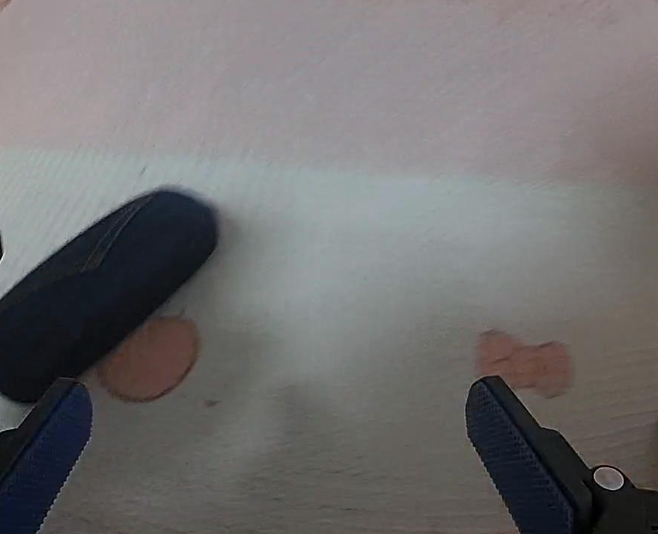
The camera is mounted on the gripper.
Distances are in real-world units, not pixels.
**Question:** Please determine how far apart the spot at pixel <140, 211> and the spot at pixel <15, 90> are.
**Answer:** Around 9.3 in.

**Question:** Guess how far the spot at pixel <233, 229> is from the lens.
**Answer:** Around 11.0 in.

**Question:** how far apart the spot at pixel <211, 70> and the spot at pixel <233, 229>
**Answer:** Around 4.9 in.

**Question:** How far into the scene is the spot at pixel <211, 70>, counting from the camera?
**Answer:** Around 12.0 in.

